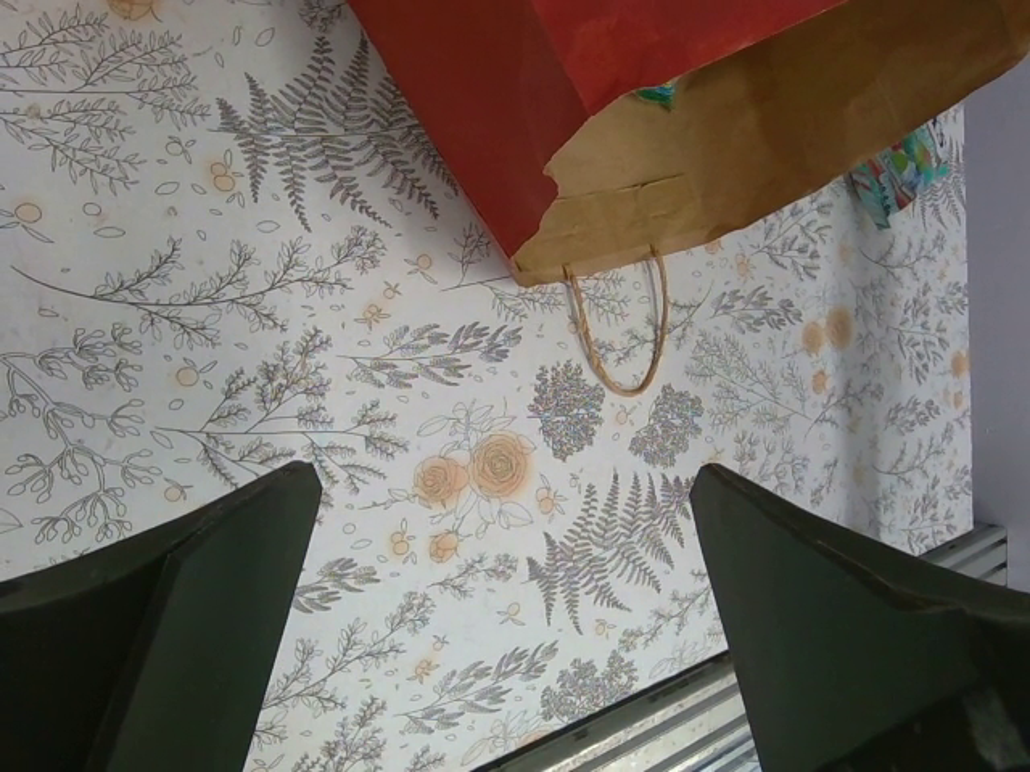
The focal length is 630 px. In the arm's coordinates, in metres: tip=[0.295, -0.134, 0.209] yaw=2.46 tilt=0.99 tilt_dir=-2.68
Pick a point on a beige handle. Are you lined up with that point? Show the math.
Beige handle: at (638, 390)
Spot straight below the gripper: (302, 428)
Offset right in the image ≈ 0.224 m
Offset up in the image ≈ 0.019 m
Image right, in the arm's axes = (cos(yaw), sin(yaw)) = (cos(2.46), sin(2.46)) = (-0.777, 0.630)
Image up, in the arm's axes = (-sin(yaw), cos(yaw)) = (-0.630, -0.777)
Move = offset right * image right + offset up * image up = 0.224 * (-0.777, 0.630) + 0.019 * (-0.630, -0.777) = (-0.186, 0.126) m
Goal = tip + move = (0.295, -0.134) + (-0.186, 0.126) = (0.109, -0.008) m
Length of the move = sqrt((-0.186)^2 + 0.126^2) = 0.225 m
Lined up (within 0.02 m)? 0.225 >= 0.02, so no
